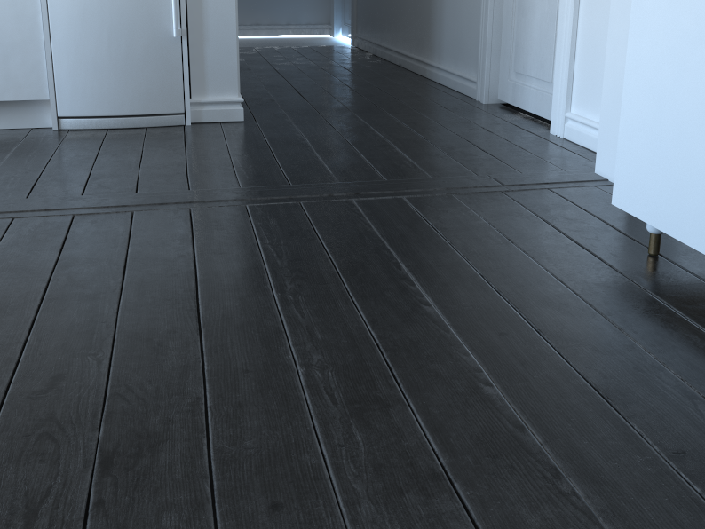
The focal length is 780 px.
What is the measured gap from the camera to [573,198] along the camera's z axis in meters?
2.58

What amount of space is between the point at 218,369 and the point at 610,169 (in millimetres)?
1801

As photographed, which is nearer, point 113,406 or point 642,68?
point 113,406

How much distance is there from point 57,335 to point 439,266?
36.3 inches

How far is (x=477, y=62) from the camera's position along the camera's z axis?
438 cm

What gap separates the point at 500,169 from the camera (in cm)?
292

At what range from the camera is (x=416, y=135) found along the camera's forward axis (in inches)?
137

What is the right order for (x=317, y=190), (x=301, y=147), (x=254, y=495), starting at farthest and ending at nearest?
(x=301, y=147), (x=317, y=190), (x=254, y=495)

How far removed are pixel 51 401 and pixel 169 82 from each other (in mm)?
2435

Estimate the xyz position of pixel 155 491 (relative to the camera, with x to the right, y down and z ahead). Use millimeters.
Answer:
(-285, 326, 1167)

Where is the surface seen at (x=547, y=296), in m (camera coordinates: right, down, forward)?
(0.45, 0.07, 1.83)

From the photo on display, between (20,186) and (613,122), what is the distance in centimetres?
206

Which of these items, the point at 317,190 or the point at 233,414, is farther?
the point at 317,190

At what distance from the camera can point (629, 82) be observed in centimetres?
196

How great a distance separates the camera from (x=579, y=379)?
149 centimetres

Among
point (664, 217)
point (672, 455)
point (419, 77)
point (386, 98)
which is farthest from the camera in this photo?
point (419, 77)

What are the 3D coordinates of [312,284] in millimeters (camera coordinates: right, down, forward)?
(-97, 46, 1881)

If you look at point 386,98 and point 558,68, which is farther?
point 386,98

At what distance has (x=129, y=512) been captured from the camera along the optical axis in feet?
3.69

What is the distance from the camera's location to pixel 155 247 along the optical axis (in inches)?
83.0

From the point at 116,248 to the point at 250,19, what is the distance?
6626mm

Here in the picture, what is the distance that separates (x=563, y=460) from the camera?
1.26 metres

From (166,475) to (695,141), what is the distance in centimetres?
131
